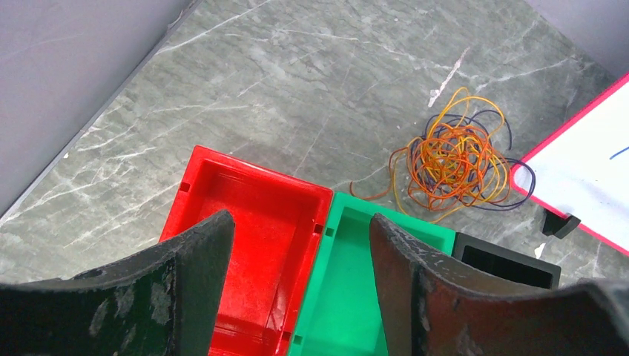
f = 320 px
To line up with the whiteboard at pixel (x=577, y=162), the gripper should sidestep right.
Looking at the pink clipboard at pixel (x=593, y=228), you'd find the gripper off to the left in this shot.
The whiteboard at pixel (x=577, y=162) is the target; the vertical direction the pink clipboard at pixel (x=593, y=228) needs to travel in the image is up.
